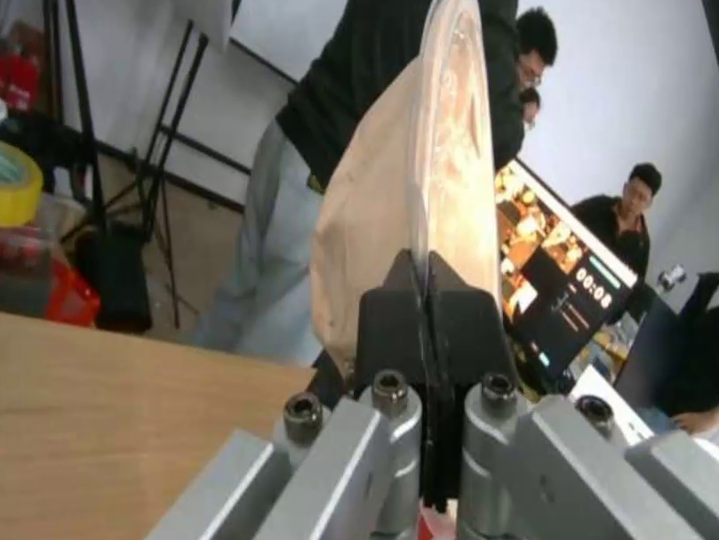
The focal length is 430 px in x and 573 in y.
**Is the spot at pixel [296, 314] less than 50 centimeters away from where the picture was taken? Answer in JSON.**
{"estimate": false}

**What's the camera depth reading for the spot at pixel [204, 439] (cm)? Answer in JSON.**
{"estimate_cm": 52.4}

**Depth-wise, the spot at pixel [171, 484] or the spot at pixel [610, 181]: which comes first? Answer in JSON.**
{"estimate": "spot at pixel [171, 484]"}

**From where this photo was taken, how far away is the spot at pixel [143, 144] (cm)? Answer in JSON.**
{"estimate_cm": 239.7}

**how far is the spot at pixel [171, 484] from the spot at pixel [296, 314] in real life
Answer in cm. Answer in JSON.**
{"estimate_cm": 60.1}

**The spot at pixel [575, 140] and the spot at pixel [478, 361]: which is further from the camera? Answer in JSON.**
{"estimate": "spot at pixel [575, 140]"}

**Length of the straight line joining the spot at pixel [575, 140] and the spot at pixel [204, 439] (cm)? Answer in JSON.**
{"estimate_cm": 359.0}

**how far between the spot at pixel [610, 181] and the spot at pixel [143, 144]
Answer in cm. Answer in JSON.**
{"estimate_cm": 371.4}

